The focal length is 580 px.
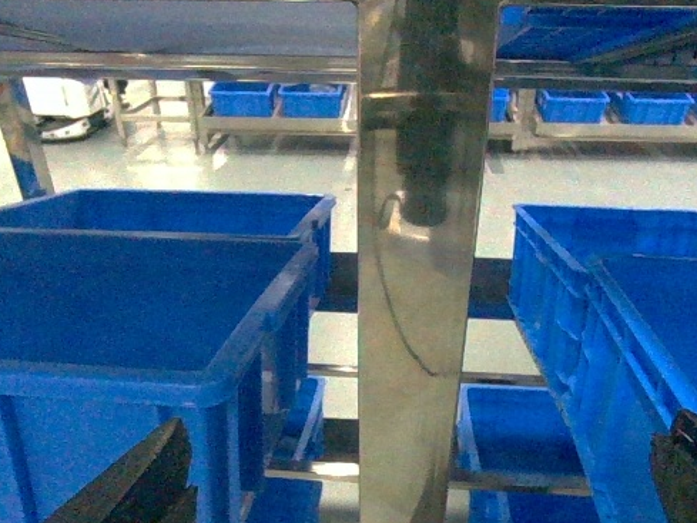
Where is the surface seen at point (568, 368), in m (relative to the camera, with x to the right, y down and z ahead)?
(0.231, 0.113, 0.590)

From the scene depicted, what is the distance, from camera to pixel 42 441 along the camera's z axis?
36.1cm

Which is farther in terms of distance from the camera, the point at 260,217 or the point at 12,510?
the point at 260,217

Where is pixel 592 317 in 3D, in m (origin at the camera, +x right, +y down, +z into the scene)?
(0.226, 0.052, 0.521)

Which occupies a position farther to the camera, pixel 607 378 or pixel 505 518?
pixel 505 518

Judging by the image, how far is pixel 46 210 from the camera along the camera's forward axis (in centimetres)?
94.8

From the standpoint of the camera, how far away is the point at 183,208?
101.5 centimetres

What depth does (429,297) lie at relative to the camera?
0.633 ft

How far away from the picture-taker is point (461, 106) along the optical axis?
0.515ft

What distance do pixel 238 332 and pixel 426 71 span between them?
28.3 cm

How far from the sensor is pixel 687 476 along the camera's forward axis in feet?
0.294

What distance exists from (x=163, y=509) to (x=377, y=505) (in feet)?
0.547

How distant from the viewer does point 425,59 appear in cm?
15.2

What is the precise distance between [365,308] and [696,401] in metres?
0.238

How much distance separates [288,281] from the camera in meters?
0.519

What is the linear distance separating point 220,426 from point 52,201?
74.3cm

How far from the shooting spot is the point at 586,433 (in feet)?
1.673

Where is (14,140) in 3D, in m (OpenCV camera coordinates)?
(-0.534, -0.193, 0.963)

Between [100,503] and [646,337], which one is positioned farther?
[646,337]

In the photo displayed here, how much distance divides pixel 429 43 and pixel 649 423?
0.327 m

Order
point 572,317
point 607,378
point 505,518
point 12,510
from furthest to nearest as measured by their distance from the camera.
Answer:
point 505,518
point 572,317
point 607,378
point 12,510

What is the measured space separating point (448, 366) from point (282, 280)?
0.338 metres

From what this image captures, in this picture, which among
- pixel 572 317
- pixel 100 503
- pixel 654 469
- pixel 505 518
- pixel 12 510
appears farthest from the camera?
pixel 505 518
